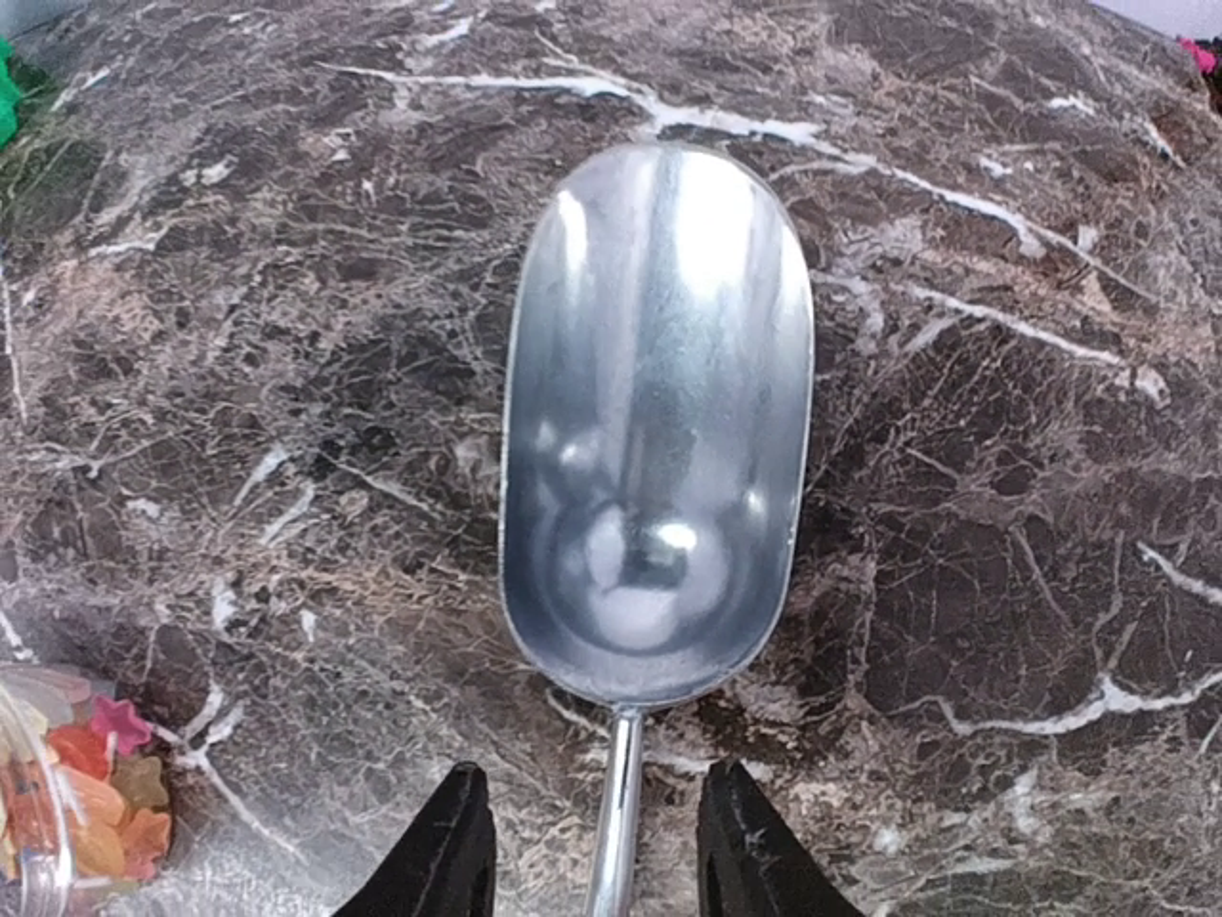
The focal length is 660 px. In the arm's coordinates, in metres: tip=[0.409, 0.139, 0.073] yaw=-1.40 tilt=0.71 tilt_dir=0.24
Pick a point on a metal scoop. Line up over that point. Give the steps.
Metal scoop: pixel (663, 339)
Where the gripper would land: (607, 748)
Offset right in the image: about 0.012 m
Offset up in the image: about 0.078 m
Image right, in the arm's axes = (cos(yaw), sin(yaw)) = (cos(-1.40), sin(-1.40)) = (0.170, -0.985)
Image up, in the arm's axes = (-sin(yaw), cos(yaw)) = (0.985, 0.170)
Move = offset right * image right + offset up * image up = 0.012 * (0.170, -0.985) + 0.078 * (0.985, 0.170) = (0.079, 0.001) m
Target = tip + move = (0.409, 0.139) + (0.079, 0.001) = (0.488, 0.140) m
Length of the move = sqrt(0.079^2 + 0.001^2) = 0.079 m
Already lined up (within 0.02 m)? 0.079 >= 0.02, so no
